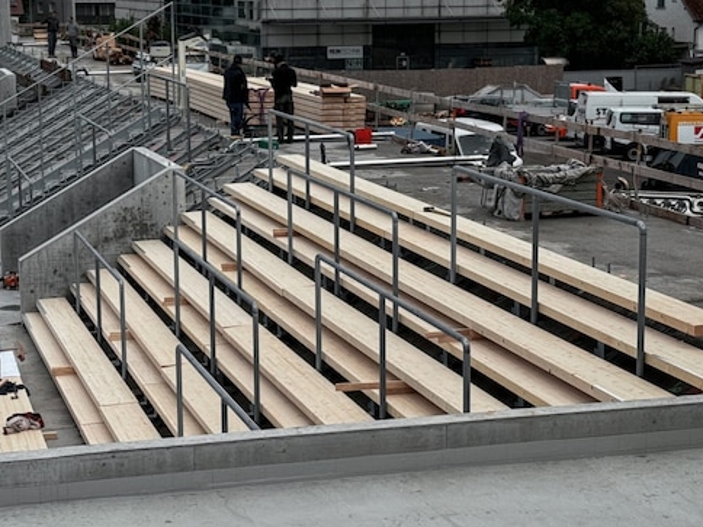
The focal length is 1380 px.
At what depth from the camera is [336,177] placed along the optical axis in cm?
1604

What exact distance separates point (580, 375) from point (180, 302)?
5.79 m

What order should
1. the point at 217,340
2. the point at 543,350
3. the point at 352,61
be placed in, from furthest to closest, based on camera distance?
1. the point at 352,61
2. the point at 217,340
3. the point at 543,350

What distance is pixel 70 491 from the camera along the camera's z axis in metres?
6.53

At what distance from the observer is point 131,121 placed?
23.5 m

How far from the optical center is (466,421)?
716 centimetres

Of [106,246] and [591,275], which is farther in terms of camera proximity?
[106,246]

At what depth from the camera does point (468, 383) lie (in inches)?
336

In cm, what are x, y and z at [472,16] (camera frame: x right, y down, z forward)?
(597, -1216, 6818)

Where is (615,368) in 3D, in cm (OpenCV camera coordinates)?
(174, 69, 920)

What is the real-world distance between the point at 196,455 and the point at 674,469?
97.0 inches

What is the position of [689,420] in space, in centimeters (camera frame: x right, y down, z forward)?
(181, 84, 747)

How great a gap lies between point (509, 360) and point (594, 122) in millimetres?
31451

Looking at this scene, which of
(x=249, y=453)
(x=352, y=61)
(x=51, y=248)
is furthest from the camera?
(x=352, y=61)

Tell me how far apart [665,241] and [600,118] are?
28053mm

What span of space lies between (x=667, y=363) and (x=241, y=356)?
422 centimetres

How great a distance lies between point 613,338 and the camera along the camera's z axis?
934 centimetres

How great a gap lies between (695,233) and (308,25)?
51.8m

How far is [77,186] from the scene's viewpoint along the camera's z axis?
20.3 m

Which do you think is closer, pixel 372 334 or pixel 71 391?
pixel 372 334

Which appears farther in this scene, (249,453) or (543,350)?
(543,350)

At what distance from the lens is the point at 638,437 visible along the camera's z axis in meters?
7.39

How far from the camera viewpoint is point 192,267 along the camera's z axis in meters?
15.3
